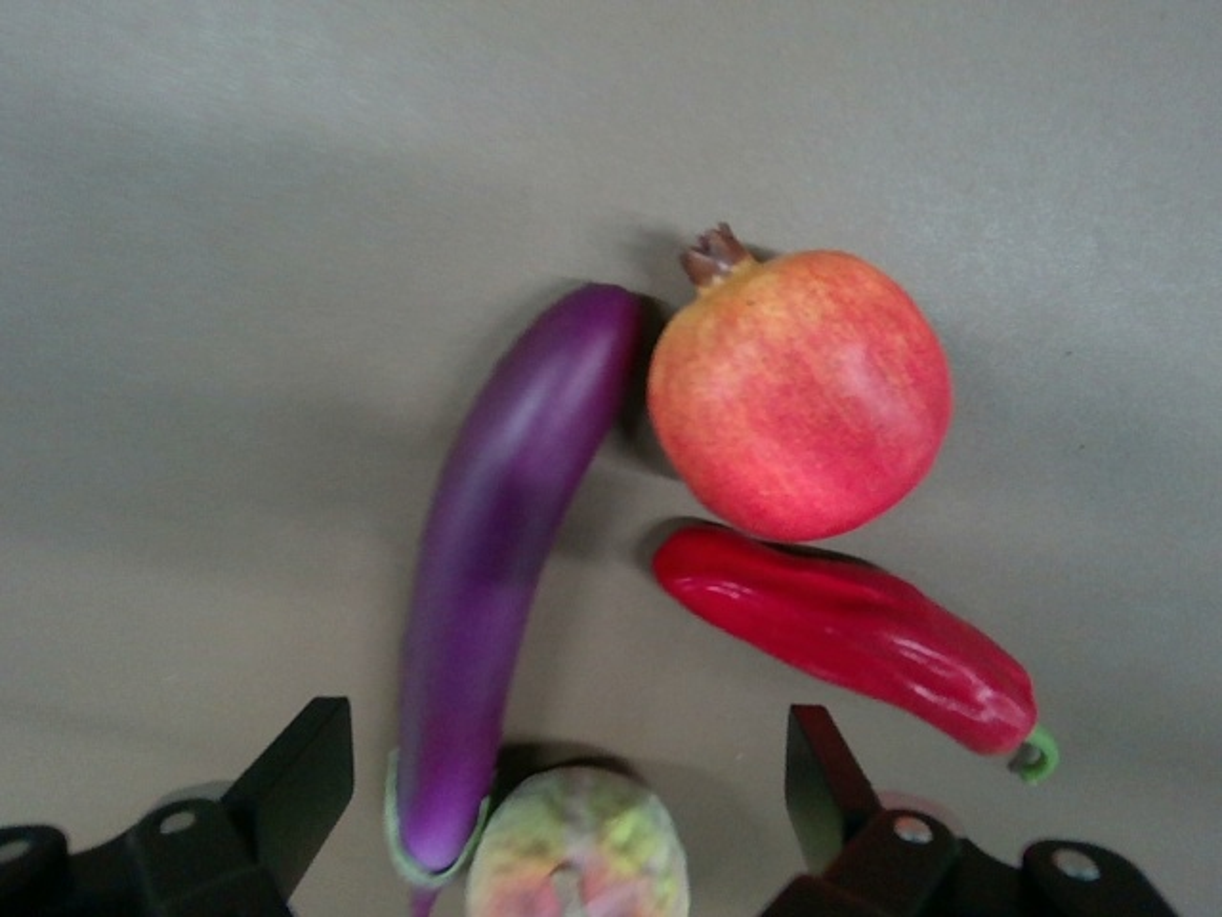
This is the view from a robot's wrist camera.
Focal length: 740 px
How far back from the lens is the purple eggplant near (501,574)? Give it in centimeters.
roughly 22.2 centimeters
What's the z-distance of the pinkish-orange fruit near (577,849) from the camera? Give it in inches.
roughly 9.3 inches
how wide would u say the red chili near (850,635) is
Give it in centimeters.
roughly 4.0 centimeters
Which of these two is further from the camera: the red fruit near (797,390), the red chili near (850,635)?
the red chili
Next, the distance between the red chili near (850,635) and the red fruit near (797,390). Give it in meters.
roughly 0.098 meters
